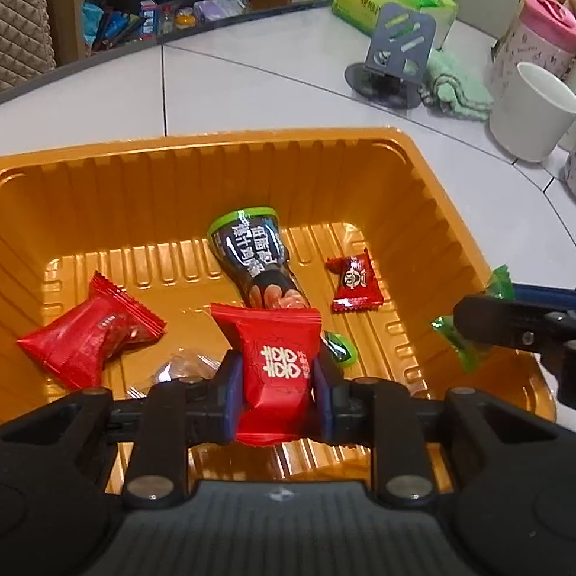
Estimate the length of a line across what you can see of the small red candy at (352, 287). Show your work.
True size ≈ 3.4 cm
Edges: (344, 257), (359, 310)
Size in pixels = √((359 − 344)² + (310 − 257)²) = 55 px
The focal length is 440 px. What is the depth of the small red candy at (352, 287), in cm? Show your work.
Distance = focal length × true size / size in pixels = 440 × 3.4 / 55 = 27.2 cm
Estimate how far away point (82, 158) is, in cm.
22.4
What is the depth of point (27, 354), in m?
0.197
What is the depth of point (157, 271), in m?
0.267
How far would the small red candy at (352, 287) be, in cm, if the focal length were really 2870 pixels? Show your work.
Distance = focal length × true size / size in pixels = 2870 × 3.4 / 55 = 177.4 cm
